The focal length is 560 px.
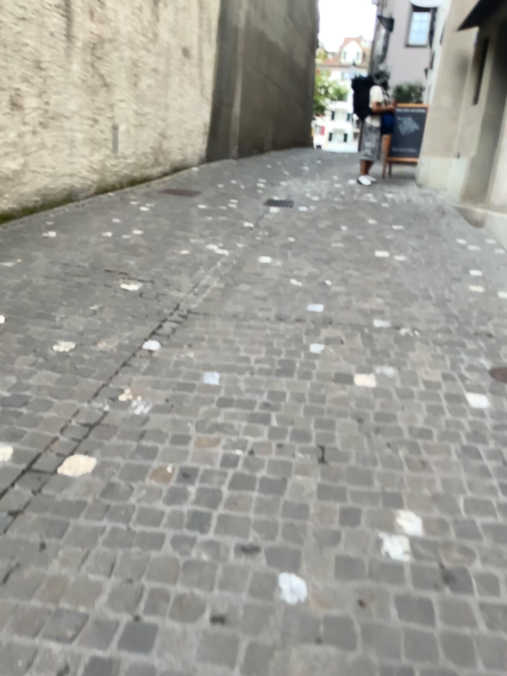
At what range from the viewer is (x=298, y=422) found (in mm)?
2363

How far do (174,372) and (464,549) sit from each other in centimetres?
153

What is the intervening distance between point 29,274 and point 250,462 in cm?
252

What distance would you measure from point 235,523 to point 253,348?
133 cm

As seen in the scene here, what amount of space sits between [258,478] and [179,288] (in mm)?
2076

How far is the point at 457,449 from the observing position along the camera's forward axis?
2211mm

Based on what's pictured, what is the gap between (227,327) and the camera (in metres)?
3.27

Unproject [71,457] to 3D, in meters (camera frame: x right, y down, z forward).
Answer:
(-0.68, 0.47, 2.10)

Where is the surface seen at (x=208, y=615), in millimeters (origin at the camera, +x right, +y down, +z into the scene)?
(-117, 758, 1488)

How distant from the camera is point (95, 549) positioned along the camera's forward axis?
1686 millimetres

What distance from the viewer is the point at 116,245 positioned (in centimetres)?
462

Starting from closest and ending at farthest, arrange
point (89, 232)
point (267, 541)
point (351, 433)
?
point (267, 541), point (351, 433), point (89, 232)

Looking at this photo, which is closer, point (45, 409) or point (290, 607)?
point (290, 607)

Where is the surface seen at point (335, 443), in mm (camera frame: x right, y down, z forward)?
(330, 450, 2227)

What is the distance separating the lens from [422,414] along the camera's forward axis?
2443mm

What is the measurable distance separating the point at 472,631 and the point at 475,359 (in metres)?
1.76

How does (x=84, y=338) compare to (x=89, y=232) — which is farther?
(x=89, y=232)

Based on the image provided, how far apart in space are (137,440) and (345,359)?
48.6 inches

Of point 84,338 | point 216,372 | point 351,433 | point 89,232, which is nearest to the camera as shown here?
point 351,433

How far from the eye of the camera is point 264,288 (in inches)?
155

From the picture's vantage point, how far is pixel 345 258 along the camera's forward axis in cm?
472

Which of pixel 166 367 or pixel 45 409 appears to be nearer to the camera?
pixel 45 409

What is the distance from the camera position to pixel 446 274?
437 centimetres
